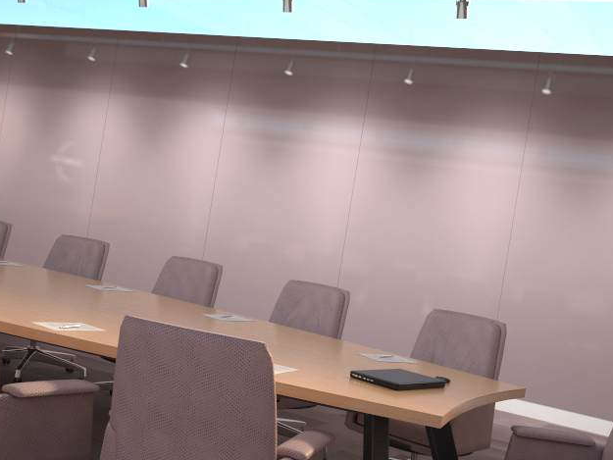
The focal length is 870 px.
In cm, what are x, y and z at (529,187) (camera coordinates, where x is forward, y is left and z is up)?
(722, -187, 36)

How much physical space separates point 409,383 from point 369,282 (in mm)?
4731

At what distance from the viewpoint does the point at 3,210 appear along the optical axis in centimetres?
1026

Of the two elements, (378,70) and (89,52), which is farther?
(89,52)

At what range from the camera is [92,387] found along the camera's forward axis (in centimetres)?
309

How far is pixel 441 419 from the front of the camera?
2770 millimetres

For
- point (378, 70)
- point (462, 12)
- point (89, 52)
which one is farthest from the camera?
point (89, 52)

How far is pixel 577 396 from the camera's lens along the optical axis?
689 centimetres

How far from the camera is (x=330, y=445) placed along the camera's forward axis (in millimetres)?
5207

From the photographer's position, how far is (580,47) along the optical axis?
292 inches

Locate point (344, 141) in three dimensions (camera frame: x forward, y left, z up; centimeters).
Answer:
(812, -36, 82)

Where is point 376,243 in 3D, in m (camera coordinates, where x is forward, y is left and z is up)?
(7.89, -0.63, -0.13)

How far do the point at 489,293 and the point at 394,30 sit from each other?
2743mm

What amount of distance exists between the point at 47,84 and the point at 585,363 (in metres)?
6.64

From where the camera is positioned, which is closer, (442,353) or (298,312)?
(442,353)

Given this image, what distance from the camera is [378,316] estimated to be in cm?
783

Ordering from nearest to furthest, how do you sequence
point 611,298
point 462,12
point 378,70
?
point 462,12 → point 611,298 → point 378,70

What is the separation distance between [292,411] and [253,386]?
3641mm

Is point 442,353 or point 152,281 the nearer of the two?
point 442,353

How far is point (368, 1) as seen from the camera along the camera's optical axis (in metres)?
8.48

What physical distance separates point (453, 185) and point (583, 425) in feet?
7.49

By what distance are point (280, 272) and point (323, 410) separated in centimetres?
239

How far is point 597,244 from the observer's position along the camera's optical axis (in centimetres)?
690
